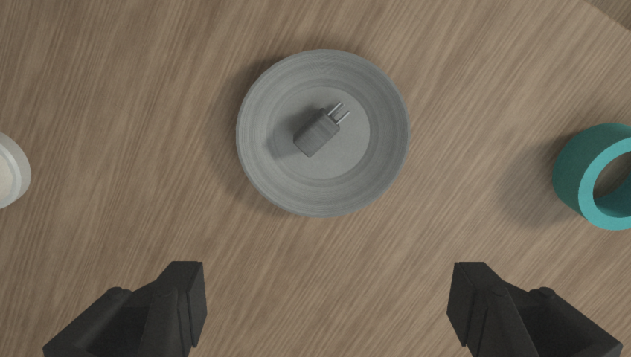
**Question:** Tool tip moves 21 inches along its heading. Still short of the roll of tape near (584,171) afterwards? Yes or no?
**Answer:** No

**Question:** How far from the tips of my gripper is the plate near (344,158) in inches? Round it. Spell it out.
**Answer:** Twelve inches

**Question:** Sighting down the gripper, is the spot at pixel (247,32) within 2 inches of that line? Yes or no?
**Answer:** No

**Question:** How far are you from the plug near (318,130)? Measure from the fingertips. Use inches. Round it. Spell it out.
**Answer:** Eleven inches

